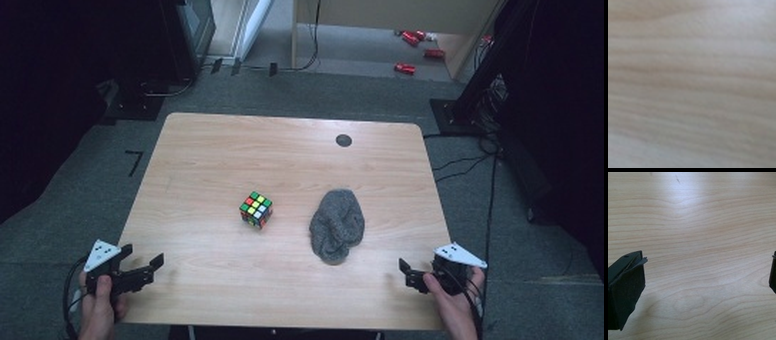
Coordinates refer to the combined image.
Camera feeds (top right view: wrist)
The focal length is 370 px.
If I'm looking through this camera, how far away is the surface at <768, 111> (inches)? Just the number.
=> 6.1
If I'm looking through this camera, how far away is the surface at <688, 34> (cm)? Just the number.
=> 17.6
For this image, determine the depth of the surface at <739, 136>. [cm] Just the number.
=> 14.7
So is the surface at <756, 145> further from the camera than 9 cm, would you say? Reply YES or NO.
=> YES.
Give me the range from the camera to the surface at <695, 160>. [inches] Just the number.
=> 5.4
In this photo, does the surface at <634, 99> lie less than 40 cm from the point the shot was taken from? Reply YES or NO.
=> YES.
